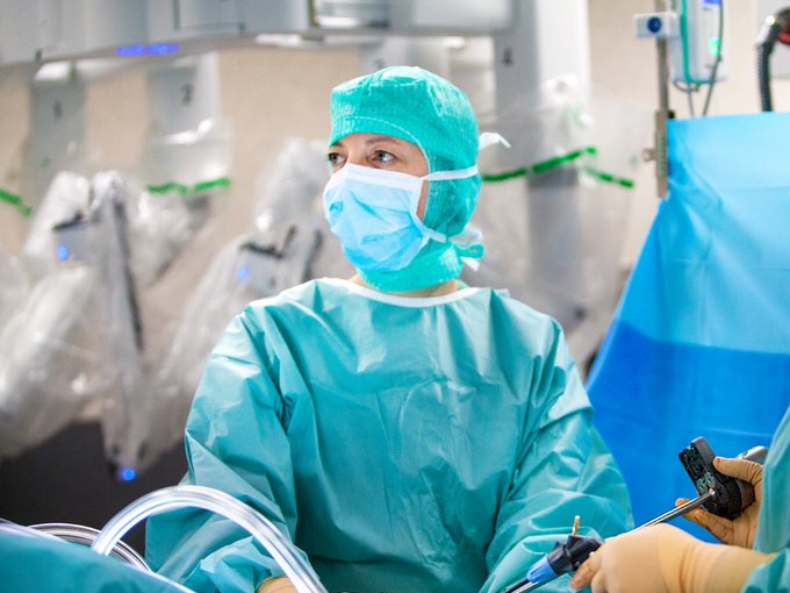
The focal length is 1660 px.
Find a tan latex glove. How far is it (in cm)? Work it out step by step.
Location: (666, 576)
Edge pixels: (571, 580), (770, 557)
Span in pixels = sqrt((770 - 571)^2 + (580 - 557)^2) = 200 px
Actual span ≈ 21.8 cm
Depth = focal length * actual span / span in pixels = 1660 * 21.8 / 200 = 180.9 cm
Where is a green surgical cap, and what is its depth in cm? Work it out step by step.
Location: (437, 141)
Edge pixels: (395, 66), (451, 278)
Span in pixels = sqrt((451 - 395)^2 + (278 - 66)^2) = 219 px
Actual span ≈ 31.0 cm
Depth = focal length * actual span / span in pixels = 1660 * 31.0 / 219 = 235.0 cm
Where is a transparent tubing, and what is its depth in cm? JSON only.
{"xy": [242, 520], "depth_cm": 182.7}
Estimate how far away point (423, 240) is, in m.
2.36
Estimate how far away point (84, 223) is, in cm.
343.6
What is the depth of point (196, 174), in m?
3.52
